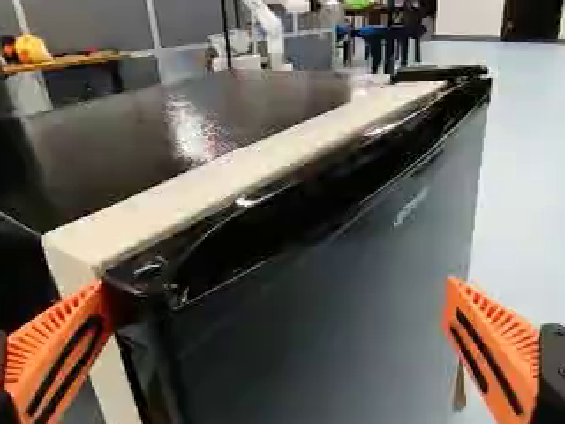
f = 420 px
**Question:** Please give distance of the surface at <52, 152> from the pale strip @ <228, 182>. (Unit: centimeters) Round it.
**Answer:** 17 cm

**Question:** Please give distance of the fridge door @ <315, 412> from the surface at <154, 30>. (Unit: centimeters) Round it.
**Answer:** 321 cm

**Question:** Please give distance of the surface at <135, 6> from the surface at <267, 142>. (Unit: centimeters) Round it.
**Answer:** 304 cm

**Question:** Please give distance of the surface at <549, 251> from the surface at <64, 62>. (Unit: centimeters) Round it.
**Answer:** 258 cm

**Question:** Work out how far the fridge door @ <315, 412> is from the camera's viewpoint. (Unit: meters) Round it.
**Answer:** 0.27 m

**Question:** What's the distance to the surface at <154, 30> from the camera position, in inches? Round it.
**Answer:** 117 in

